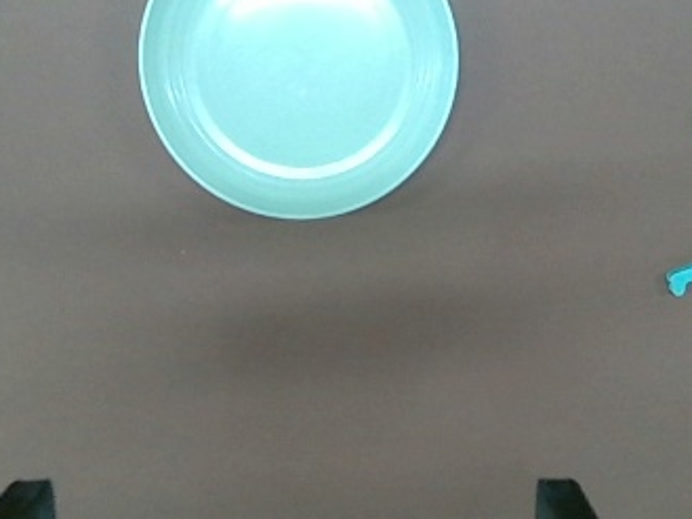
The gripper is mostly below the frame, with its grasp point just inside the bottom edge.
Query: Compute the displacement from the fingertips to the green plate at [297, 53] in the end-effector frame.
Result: Left by 0.024 m / up by 0.118 m / forward by 0.371 m
